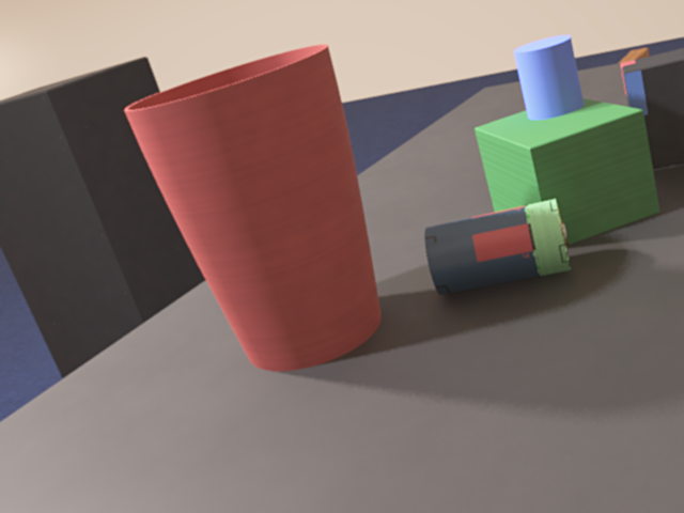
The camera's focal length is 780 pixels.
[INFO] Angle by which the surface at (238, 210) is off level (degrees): 85
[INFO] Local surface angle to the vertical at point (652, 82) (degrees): 0
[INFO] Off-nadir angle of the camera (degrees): 71
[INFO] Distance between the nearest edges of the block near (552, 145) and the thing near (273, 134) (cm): 8.4
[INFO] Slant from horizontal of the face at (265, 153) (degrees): 86
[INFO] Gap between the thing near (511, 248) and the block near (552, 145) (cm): 0.8
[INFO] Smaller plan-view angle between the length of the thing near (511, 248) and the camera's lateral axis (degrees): 11
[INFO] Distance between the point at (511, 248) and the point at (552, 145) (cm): 5.9
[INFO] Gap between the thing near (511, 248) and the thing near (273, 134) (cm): 2.5
